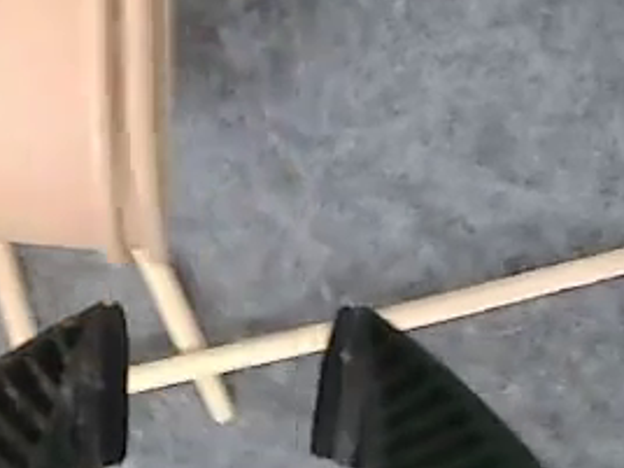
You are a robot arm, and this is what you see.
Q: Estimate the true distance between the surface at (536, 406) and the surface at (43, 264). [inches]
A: About 4.6 in, straight-line.
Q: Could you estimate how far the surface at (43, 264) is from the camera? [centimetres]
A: Depth: 22.0 cm.
